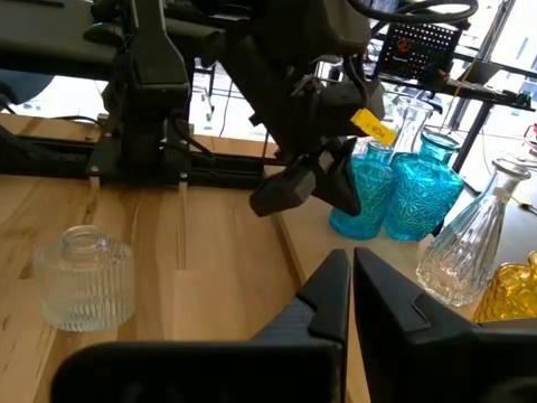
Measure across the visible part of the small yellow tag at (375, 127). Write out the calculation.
True size ≈ 4.1 cm
Edges: (356, 112), (392, 142)
Size in pixels = √((392 - 356)² + (142 - 112)²) = 47 px
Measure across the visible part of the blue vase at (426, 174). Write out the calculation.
True size ≈ 12.8 cm
Edges: (419, 240), (432, 133)
Size in pixels = √((432 - 419)² + (240 - 133)²) = 108 px
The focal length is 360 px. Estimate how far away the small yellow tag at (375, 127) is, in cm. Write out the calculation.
Distance = focal length · true size / size in pixels = 360 · 4.1 / 47 = 31.4 cm
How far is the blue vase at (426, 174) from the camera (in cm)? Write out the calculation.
Distance = focal length · true size / size in pixels = 360 · 12.8 / 108 = 42.7 cm
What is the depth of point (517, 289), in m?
0.29
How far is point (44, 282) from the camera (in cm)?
27.8
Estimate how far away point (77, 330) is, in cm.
29.4
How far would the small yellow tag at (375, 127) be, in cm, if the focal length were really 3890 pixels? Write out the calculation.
Distance = focal length · true size / size in pixels = 3890 · 4.1 / 47 = 339.3 cm
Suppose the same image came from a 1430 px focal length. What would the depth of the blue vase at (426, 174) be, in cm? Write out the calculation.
Distance = focal length · true size / size in pixels = 1430 · 12.8 / 108 = 169.5 cm
